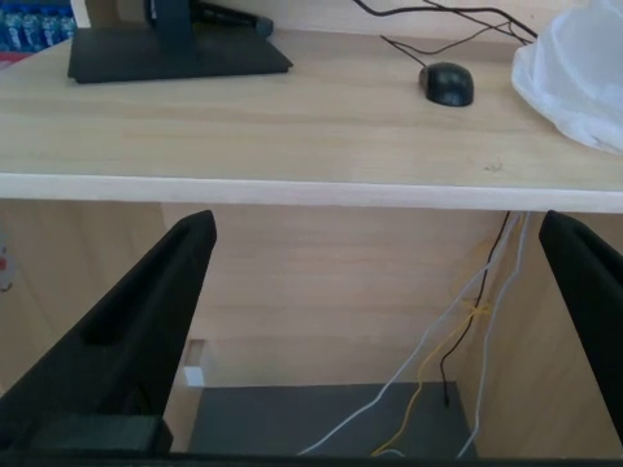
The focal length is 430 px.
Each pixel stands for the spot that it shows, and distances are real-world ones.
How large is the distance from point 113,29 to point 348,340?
848mm

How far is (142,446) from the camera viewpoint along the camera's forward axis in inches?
2.51

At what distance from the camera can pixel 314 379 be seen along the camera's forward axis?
48.10 inches

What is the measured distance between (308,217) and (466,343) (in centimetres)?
56.7

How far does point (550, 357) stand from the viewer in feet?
2.436

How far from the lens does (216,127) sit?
0.368m

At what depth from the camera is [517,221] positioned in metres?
0.833

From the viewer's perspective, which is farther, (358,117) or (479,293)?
(479,293)

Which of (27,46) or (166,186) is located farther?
(27,46)

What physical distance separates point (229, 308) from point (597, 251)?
0.982 metres

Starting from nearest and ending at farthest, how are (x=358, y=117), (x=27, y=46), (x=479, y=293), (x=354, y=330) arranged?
1. (x=358, y=117)
2. (x=479, y=293)
3. (x=354, y=330)
4. (x=27, y=46)

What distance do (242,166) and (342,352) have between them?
3.019 ft

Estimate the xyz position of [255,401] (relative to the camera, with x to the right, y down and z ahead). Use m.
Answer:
(-0.152, 0.463, 1.164)

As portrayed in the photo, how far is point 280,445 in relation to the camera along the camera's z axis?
1085mm

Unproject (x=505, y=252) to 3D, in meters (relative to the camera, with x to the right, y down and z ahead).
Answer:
(0.420, 0.042, 0.877)

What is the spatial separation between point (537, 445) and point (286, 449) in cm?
60.2

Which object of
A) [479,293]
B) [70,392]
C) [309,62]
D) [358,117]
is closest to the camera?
[70,392]

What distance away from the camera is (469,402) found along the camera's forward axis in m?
1.088

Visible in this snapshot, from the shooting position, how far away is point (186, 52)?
50.0cm

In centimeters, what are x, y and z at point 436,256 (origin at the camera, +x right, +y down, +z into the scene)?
(28.1, 5.3, 92.2)

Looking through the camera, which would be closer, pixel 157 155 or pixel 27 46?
pixel 157 155

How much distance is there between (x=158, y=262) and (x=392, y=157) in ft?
0.834

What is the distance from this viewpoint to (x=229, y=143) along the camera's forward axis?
1.123 ft
